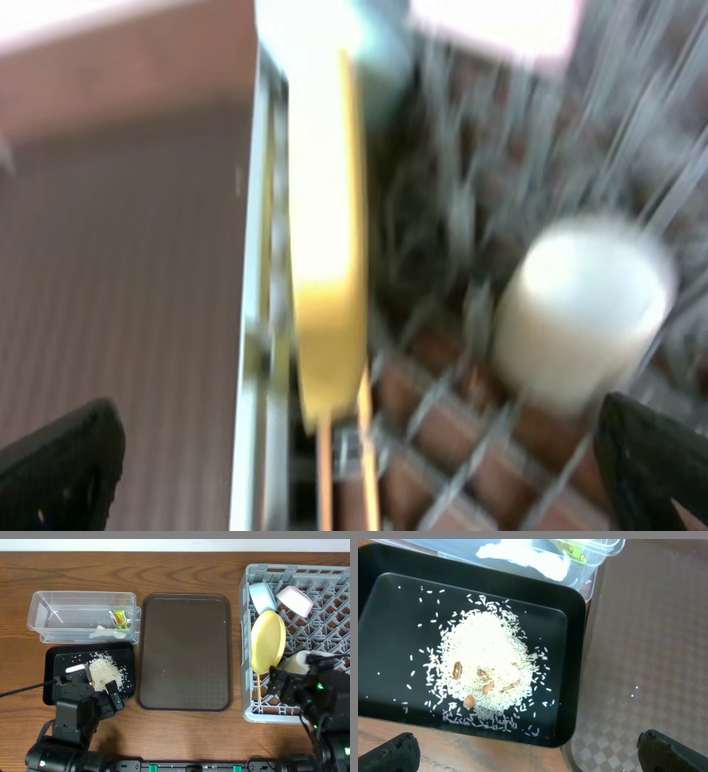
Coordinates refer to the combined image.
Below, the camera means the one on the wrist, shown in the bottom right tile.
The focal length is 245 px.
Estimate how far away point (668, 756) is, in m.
0.07
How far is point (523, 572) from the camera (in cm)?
33.0
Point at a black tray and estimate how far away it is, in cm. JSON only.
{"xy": [374, 620], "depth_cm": 28.8}
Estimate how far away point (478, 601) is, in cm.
31.6
